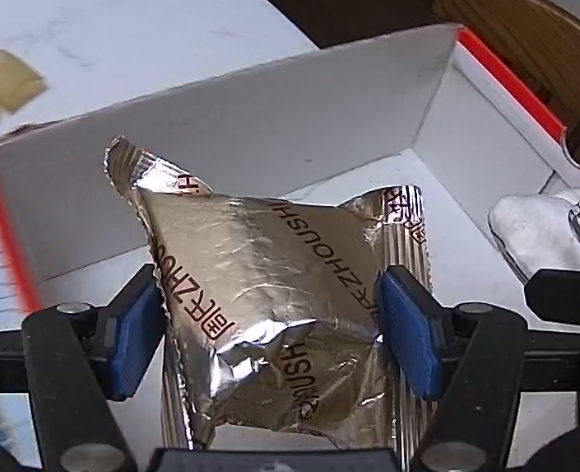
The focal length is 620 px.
<question>Please tell me the depth of the surface at [84, 425] as seen from the camera.</question>
<answer>The surface at [84, 425] sits about 0.071 metres away.</answer>
<question>Between the surface at [455, 456] and the surface at [554, 373], what's the distance?</question>
<answer>Around 0.039 metres, point to point.</answer>
<question>So how far away from us is the surface at [455, 456] in this picture?</question>
<answer>Its depth is about 0.066 metres.</answer>
<question>camera to the surface at [554, 373] longer than camera to the surface at [317, 370]? Answer yes or no.</question>
<answer>No.</answer>
<question>dist the surface at [246, 226] to the surface at [317, 370]?</question>
<answer>Estimated: 0.038 metres.</answer>
<question>What's the straight distance from the surface at [540, 13] over to the surface at [84, 425]?</question>
<answer>Looks like 0.602 metres.</answer>
<question>does the camera sit more than 0.35 metres from the surface at [246, 226]
Answer yes or no.</question>
<answer>No.</answer>
<question>How far is the surface at [485, 218] from me, looking through this camera?</question>
<answer>Roughly 0.400 metres.</answer>
